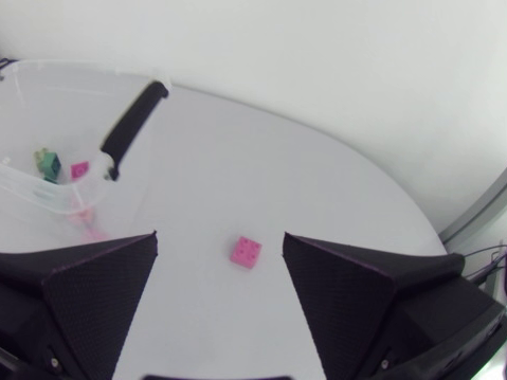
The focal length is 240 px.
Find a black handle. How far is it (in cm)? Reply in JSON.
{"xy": [119, 141], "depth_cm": 15.8}
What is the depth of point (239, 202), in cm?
36.7
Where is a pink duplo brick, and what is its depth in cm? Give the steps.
Location: (248, 248)
Opposite edges: (241, 265), (251, 240)
Apparent span = √((251 − 241)² + (265 − 240)²) = 27 px
Physical span ≈ 3.5 cm
Distance = focal length × physical span / apparent span = 240 × 3.5 / 27 = 31.1 cm
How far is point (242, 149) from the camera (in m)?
0.446
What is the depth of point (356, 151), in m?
0.520
